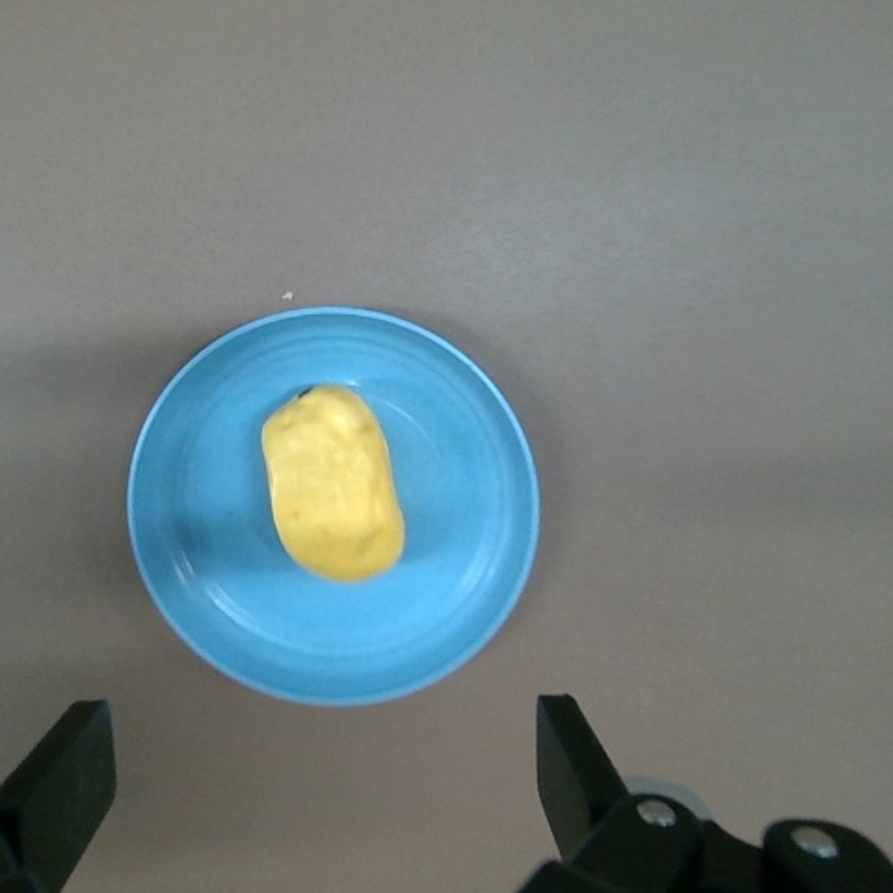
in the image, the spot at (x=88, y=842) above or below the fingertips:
below
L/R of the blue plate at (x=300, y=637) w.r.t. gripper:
left
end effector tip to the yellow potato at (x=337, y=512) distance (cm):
15.8
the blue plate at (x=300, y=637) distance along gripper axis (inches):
7.9
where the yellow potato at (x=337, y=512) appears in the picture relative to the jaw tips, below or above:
above
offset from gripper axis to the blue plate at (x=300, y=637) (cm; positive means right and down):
(-2.5, 6.0)
